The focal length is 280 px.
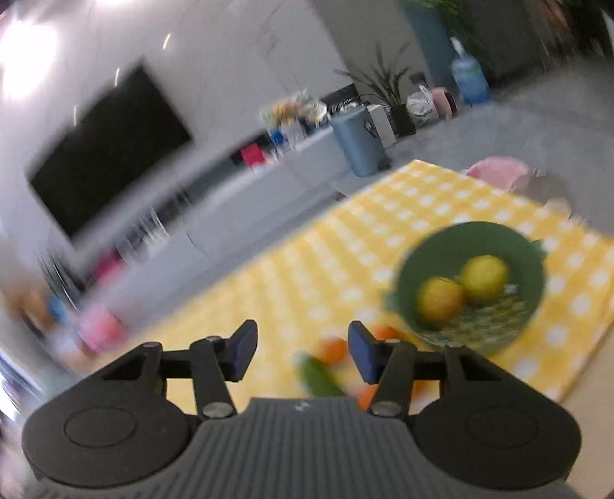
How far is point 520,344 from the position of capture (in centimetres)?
26.9

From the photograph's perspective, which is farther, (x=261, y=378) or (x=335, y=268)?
(x=335, y=268)

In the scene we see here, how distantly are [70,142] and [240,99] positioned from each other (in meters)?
1.221

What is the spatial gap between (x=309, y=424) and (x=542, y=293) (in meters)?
0.308

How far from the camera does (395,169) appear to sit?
159.6 centimetres

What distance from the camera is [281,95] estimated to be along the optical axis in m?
1.750

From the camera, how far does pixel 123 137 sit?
1.468 meters

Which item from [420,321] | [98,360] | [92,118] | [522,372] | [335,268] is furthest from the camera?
[98,360]

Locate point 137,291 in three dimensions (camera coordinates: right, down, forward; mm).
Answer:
(-1157, 244, 1770)

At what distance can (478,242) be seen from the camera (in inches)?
14.14

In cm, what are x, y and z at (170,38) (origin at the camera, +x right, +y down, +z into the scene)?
(-85.9, -141.3, 131.8)

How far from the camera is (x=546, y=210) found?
1.220 ft

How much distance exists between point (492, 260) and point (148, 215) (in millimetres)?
2034

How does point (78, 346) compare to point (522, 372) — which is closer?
point (522, 372)

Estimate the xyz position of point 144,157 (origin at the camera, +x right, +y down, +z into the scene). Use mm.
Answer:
(-1019, -635, 1578)

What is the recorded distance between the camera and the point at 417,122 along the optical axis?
1.912 m

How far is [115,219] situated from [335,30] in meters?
2.093

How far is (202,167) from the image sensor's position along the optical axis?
5.971 ft

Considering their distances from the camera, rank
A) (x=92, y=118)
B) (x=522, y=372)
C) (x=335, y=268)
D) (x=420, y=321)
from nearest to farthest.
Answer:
(x=522, y=372)
(x=420, y=321)
(x=335, y=268)
(x=92, y=118)

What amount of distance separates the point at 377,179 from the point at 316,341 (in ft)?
4.491

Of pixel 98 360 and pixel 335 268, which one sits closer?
pixel 335 268

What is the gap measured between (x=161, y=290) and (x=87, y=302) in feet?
2.302

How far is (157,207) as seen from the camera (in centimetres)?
183.1
